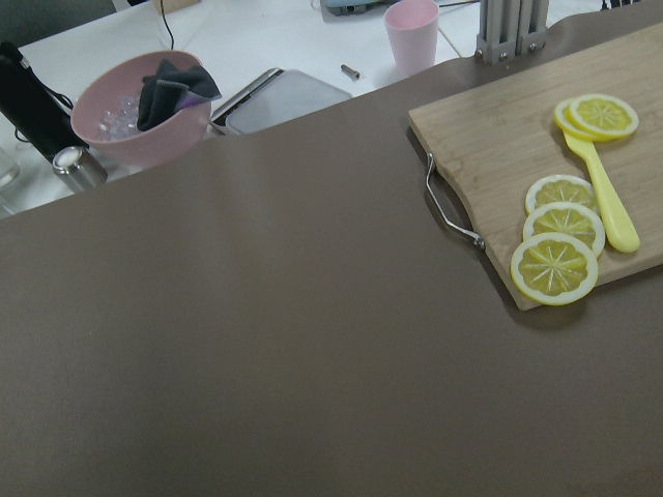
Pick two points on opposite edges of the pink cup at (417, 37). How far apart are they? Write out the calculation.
Actual span ≈ 6.4 cm
Edge pixels: (388, 37), (436, 37)
Span in the image = 436 − 388 = 48 px
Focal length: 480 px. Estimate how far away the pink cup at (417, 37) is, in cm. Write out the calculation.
Distance = focal length × actual span ÷ span in the image = 480 × 6.4 ÷ 48 = 64.0 cm
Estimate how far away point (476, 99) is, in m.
0.476
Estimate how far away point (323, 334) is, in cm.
39.0
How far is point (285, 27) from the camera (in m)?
0.864
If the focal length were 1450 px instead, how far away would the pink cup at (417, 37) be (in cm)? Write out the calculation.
Distance = focal length × actual span ÷ span in the image = 1450 × 6.4 ÷ 48 = 193.3 cm
